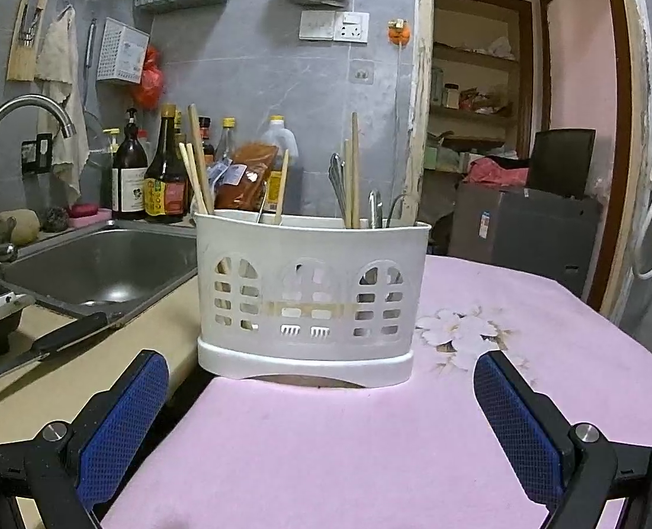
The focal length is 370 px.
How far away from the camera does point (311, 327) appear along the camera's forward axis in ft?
0.87

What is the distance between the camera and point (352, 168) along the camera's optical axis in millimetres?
301

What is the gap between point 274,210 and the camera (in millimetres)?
802

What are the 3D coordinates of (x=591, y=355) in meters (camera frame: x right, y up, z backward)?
(0.306, -0.108, -0.329)

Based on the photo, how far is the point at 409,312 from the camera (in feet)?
0.92

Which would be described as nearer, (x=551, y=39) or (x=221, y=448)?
(x=221, y=448)

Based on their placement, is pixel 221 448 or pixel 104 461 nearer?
pixel 104 461

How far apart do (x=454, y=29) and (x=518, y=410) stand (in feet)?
7.82

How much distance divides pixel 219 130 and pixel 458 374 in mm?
816

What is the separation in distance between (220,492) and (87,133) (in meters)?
0.82

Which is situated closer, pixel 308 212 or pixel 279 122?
pixel 279 122

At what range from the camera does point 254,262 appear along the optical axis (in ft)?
0.83

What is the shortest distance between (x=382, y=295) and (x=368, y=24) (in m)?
0.77

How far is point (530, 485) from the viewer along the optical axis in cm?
6.6

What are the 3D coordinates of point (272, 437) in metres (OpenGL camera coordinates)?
(-0.034, -0.113, -0.216)

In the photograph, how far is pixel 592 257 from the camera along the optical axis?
1.17 metres

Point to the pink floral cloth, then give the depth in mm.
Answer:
[375, 473], 191 mm

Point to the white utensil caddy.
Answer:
(313, 301)

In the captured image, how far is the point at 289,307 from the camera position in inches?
10.29

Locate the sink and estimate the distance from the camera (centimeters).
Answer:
[103, 265], 66.0 centimeters
